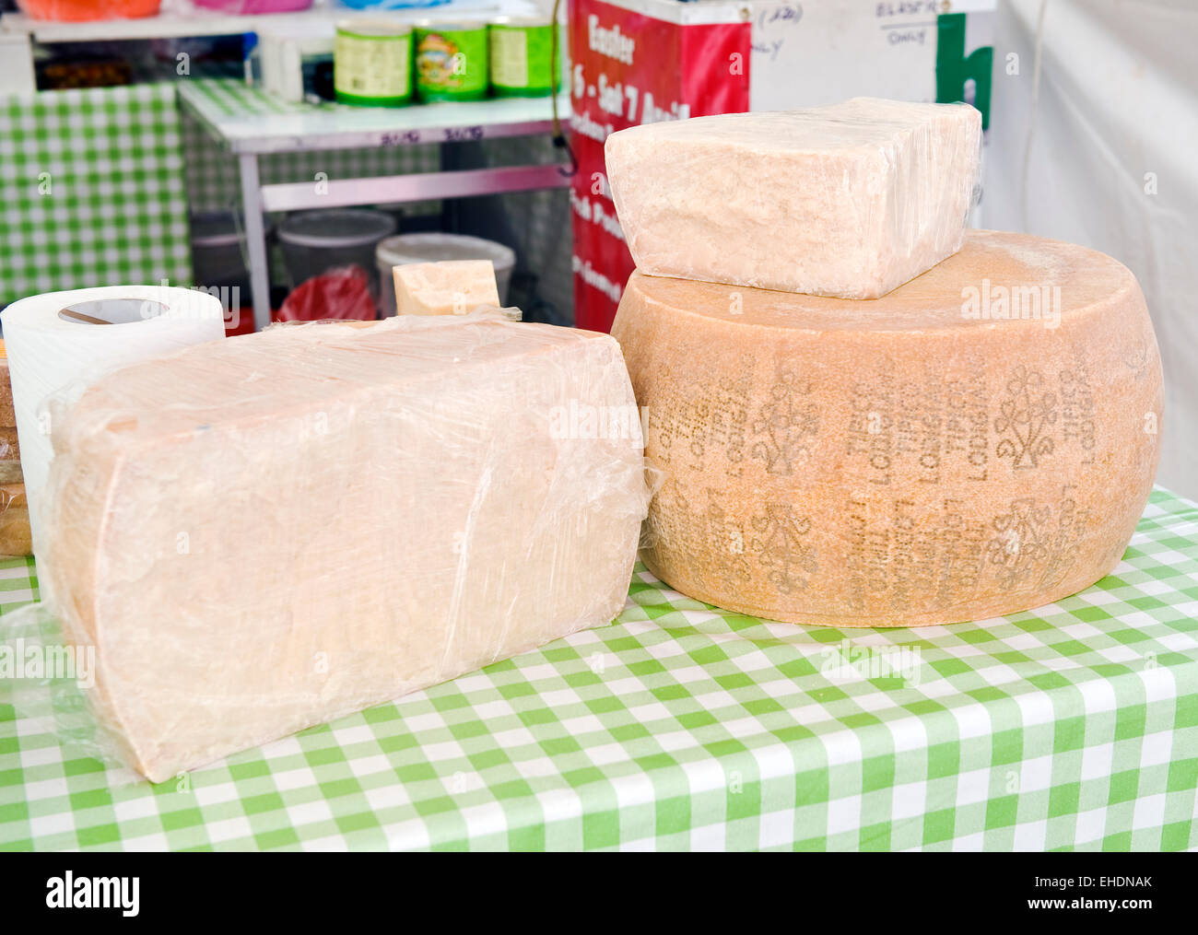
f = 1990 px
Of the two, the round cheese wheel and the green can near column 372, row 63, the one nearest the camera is the round cheese wheel.
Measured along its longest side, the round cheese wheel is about 0.47 meters.
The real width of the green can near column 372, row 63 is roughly 0.14 meters.
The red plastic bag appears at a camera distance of 3.09 meters.
